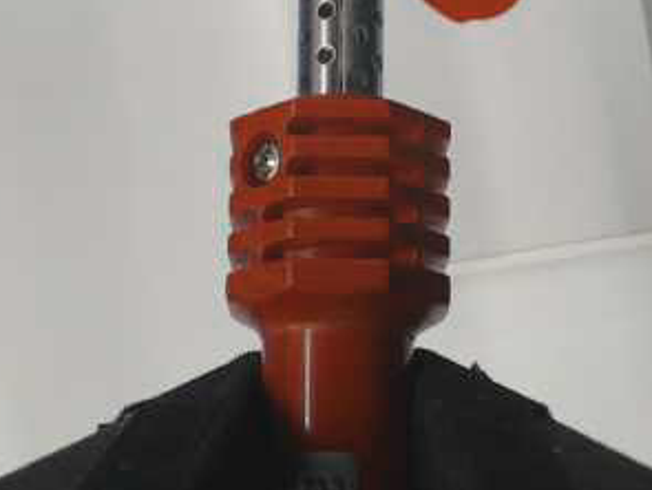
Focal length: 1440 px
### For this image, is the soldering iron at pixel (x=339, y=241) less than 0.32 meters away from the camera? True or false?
true

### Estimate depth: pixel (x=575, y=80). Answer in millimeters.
245 millimeters

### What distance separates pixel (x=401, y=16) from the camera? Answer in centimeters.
25.0 centimeters

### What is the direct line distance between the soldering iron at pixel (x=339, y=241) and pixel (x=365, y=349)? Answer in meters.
0.011 meters

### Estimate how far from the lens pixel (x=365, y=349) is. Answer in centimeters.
14.6 centimeters

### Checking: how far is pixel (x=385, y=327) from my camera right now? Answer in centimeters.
14.8 centimeters

